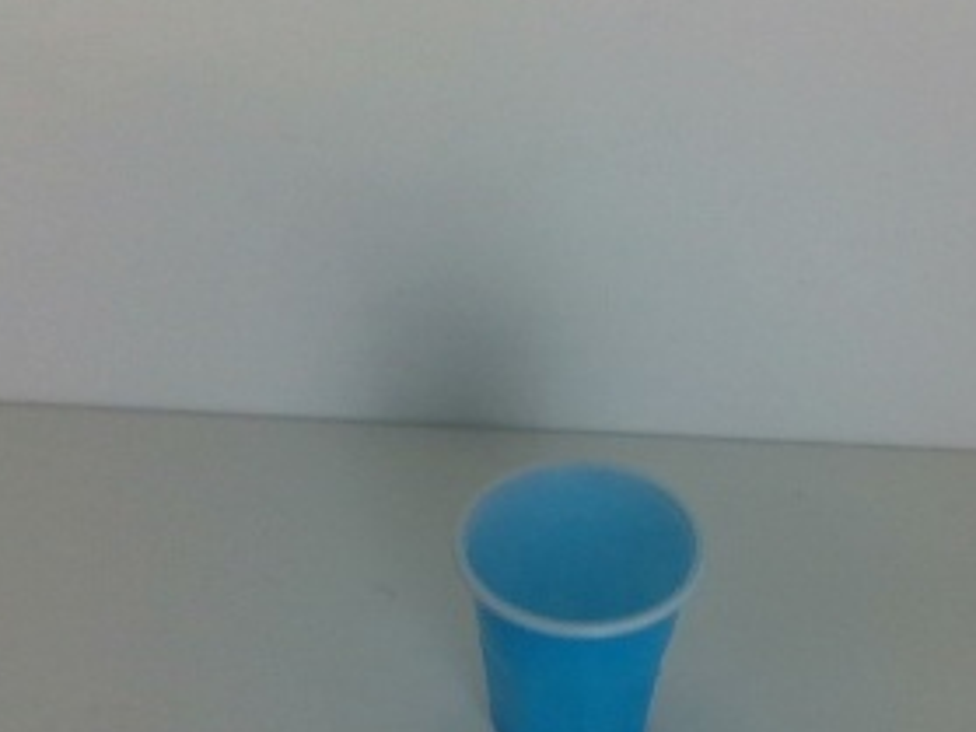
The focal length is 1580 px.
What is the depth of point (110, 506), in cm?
57.0
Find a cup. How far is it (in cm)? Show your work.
Position in the image: (582, 548)
Edges: (481, 619), (673, 619)
Size in the image = 673 − 481 = 192 px
Actual size ≈ 5.3 cm
Depth = focal length × actual size ÷ size in the image = 1580 × 5.3 ÷ 192 = 43.6 cm
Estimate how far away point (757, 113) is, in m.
0.519
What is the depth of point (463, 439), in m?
0.608
